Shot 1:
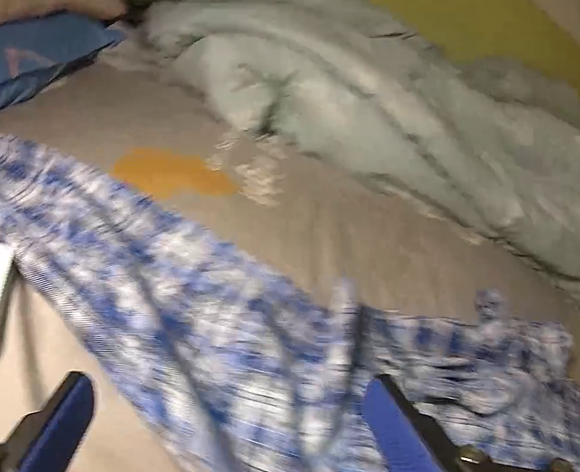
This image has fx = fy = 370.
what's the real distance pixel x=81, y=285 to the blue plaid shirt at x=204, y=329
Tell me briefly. Around 87 millimeters.
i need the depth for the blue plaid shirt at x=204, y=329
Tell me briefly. I'd estimate 232 millimeters.
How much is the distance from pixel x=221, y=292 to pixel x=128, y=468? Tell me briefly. roughly 138 millimeters
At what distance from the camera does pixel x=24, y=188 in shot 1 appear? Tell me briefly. Approximately 243 millimeters.
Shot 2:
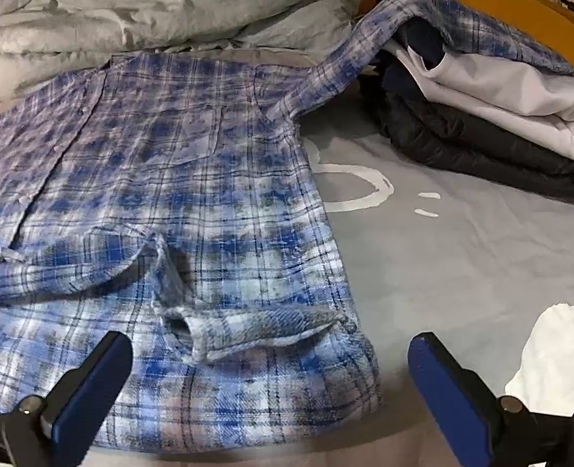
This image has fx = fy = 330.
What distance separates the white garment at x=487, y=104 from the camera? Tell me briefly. 246 millimeters.
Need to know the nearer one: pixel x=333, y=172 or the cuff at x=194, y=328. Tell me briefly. The cuff at x=194, y=328 is in front.
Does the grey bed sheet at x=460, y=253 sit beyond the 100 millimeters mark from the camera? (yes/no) Yes
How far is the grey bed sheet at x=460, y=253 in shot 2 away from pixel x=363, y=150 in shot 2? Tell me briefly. Looks like 140 millimeters.
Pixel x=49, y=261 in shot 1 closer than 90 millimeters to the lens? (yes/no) No
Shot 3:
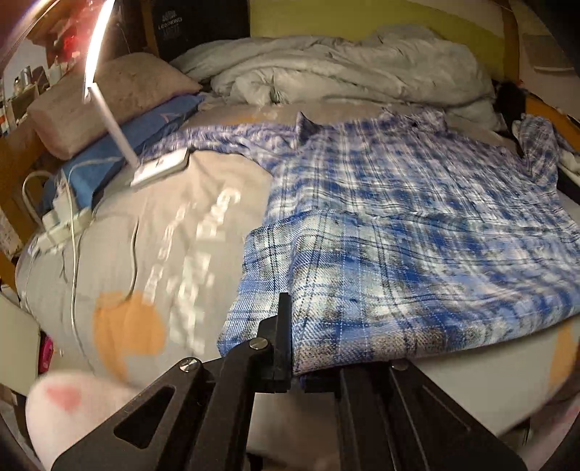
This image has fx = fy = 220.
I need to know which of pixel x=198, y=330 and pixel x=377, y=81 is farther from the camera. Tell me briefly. Pixel x=377, y=81 is further.
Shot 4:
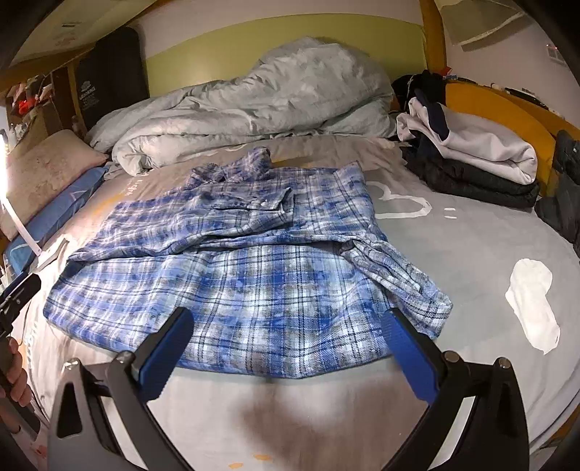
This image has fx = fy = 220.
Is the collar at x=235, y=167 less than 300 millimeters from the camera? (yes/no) No
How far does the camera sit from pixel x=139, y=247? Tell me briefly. 287 millimeters, roughly.
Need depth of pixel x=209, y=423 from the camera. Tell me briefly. Roughly 128 millimeters.
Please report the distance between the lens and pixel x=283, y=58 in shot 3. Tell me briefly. I'd estimate 554 millimeters.
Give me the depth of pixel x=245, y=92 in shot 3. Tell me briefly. About 613 millimeters from the camera.
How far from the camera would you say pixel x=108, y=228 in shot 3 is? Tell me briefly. I'd estimate 272 millimeters.
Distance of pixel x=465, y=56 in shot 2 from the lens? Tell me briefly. The camera is 240 millimeters from pixel x=465, y=56 in shot 2.
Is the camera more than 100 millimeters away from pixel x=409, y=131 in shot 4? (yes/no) Yes
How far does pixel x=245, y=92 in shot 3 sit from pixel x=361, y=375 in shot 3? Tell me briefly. That's roughly 791 millimeters.
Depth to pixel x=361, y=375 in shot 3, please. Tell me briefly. Roughly 61 millimeters.
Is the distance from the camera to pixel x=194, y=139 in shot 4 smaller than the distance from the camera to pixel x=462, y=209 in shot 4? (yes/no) No
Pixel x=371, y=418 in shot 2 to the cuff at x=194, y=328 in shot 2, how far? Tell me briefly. Around 100 millimeters, point to point.
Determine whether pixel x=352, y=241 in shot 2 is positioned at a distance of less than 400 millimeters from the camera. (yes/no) Yes
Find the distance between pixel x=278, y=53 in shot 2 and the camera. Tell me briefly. The depth is 518 millimeters.
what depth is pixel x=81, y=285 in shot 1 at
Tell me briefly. Approximately 197 millimeters.
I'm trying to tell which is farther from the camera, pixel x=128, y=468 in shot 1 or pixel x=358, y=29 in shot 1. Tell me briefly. Pixel x=358, y=29 in shot 1, by depth.
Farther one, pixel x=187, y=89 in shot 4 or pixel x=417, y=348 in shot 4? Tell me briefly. Pixel x=187, y=89 in shot 4 is deeper.
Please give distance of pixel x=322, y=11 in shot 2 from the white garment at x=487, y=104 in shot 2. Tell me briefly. It comes to 385 millimeters.
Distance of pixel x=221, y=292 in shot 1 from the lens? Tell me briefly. About 251 millimeters.
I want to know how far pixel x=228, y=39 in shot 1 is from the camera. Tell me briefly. Roughly 457 millimeters.
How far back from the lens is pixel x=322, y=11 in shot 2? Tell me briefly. I'd say 486 millimeters.
